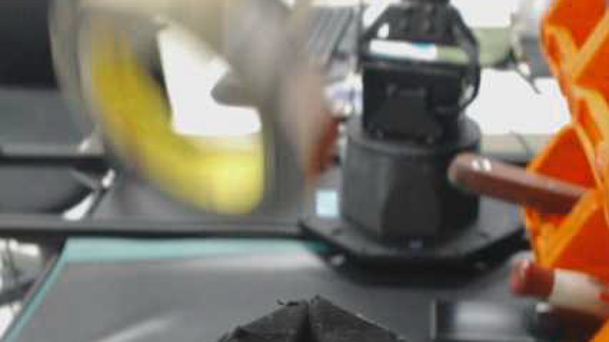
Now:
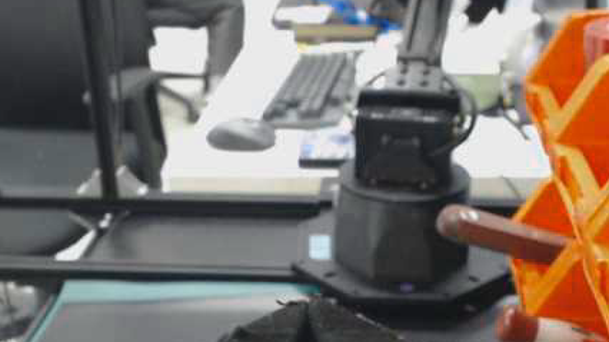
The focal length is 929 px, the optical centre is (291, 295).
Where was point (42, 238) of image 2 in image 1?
[44, 196]
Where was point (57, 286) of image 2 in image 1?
[60, 245]
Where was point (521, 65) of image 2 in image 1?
[532, 17]
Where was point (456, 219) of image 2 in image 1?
[468, 170]
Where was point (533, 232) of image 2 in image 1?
[549, 182]
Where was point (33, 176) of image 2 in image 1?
[36, 136]
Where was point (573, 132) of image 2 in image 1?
[593, 73]
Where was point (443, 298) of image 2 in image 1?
[454, 255]
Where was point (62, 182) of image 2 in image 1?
[63, 139]
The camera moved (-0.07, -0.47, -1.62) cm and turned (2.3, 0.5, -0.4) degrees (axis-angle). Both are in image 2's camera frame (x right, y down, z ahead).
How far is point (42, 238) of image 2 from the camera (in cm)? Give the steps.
Match in image 1: (44, 196)
Lens distortion: small
Without the rotation = (44, 196) rotated by (-2.3, -0.5, 0.4) degrees = (37, 232)
Parallax in y = 232 - 238 = -6 px, too small to triangulate
Depth by eye ≈ 144.1 cm
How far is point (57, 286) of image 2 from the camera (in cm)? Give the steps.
Match in image 1: (60, 245)
Lens distortion: small
Without the rotation = (60, 245) rotated by (-2.3, -0.5, 0.4) degrees = (52, 281)
Parallax in x = 52 - 57 = -5 px, too small to triangulate
Depth by eye ≈ 84.3 cm
